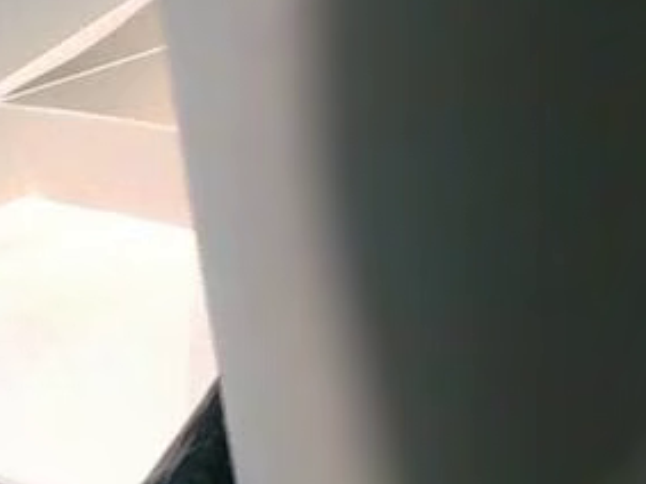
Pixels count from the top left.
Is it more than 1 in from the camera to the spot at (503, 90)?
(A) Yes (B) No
A
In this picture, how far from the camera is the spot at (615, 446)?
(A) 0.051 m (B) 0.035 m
A
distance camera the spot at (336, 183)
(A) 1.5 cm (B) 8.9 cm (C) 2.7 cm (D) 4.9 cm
D
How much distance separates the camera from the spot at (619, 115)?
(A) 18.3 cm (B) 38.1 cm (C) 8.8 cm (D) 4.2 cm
D
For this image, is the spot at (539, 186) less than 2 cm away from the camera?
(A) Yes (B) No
B
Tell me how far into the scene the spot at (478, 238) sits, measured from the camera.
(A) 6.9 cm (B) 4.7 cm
B
